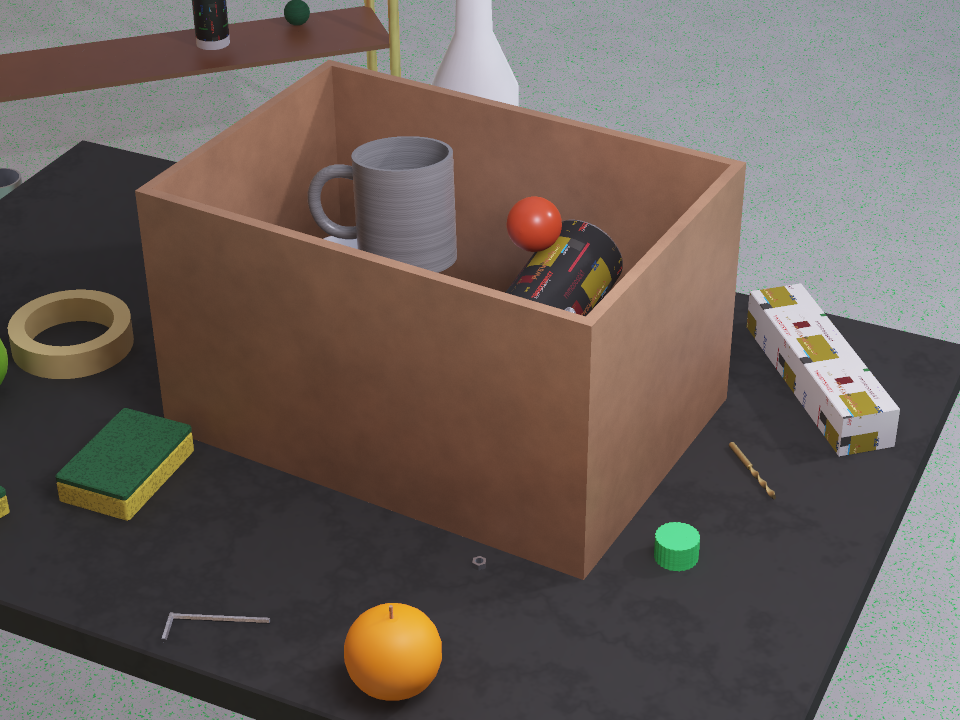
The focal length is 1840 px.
<question>How far back from the lens is the cap at (676,546) in m?</question>
<answer>1.33 m</answer>
<question>Of the hex key at (209,618) and the spot at (120,673), which lies nearer to the camera?</question>
<answer>the hex key at (209,618)</answer>
<question>What's the straight distance from the sponge at (125,464) over to the cap at (676,546) in m?</question>
<answer>0.42 m</answer>
<question>distance camera the sponge at (125,464)
Measure in m.</question>
<answer>1.41 m</answer>
<question>How far does the hex key at (209,618) sit from the spot at (120,673) in m?</question>
<answer>0.91 m</answer>
<question>Where along the depth axis is the spot at (468,408), counting from the camera in m?</question>
<answer>1.30 m</answer>
<question>So how far away from us is the spot at (109,457) in this picture in m?</question>
<answer>1.42 m</answer>
